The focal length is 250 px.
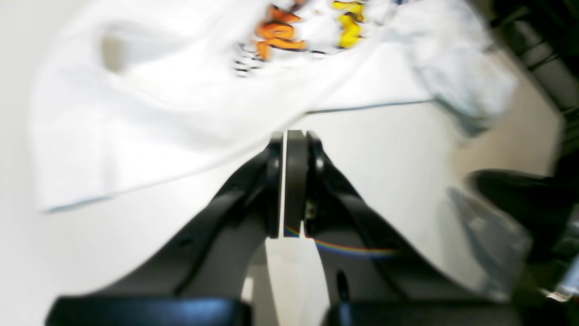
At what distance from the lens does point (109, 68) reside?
24.0cm

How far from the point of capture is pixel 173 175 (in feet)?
0.732

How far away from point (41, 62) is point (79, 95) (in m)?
0.048

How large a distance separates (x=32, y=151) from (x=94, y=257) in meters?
0.102

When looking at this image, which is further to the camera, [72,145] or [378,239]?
[72,145]

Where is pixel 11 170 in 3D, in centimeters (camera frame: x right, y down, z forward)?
(-22.2, 0.4, 18.7)

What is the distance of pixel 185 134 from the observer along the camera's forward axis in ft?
0.786

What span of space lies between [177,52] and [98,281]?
0.750ft

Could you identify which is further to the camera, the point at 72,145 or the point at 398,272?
the point at 72,145

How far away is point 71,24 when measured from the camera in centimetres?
24.2

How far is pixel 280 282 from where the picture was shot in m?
0.211

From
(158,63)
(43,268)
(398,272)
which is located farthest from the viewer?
(158,63)

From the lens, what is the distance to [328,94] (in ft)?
0.981

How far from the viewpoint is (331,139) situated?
0.921 ft

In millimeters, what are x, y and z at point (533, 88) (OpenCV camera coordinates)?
(391, -125, 395)

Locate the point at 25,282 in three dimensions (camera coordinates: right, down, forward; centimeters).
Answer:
(-18.9, 8.2, 16.7)

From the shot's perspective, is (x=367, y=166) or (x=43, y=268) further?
(x=367, y=166)

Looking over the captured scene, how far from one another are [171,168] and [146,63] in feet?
0.395

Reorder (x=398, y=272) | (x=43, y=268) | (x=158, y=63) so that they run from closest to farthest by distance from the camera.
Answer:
(x=398, y=272), (x=43, y=268), (x=158, y=63)

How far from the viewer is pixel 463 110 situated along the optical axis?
0.336 metres

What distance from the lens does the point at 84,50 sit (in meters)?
0.238

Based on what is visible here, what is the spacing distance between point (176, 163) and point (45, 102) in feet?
0.401

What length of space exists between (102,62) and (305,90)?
0.209m
